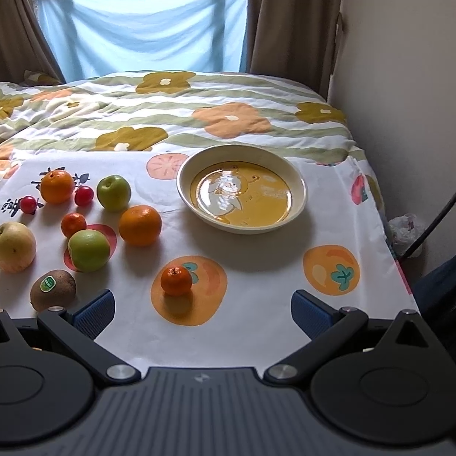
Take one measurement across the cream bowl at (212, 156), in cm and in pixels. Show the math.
Actual size ≈ 19.7 cm
Edges: (176, 179), (307, 199)
Size in the image = √((307 − 176)² + (199 − 179)²) = 133 px
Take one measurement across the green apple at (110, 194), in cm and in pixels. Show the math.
Actual size ≈ 5.1 cm
Edges: (98, 199), (130, 187)
Size in the image = √((130 − 98)² + (199 − 187)²) = 34 px
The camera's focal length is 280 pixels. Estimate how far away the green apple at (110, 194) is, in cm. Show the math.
Distance = focal length × actual size ÷ size in the image = 280 × 5.1 ÷ 34 = 42.0 cm
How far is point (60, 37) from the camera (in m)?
1.278
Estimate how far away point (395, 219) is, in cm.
77.4
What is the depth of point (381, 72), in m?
0.819
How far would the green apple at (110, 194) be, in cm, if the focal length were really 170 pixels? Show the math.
Distance = focal length × actual size ÷ size in the image = 170 × 5.1 ÷ 34 = 25.5 cm
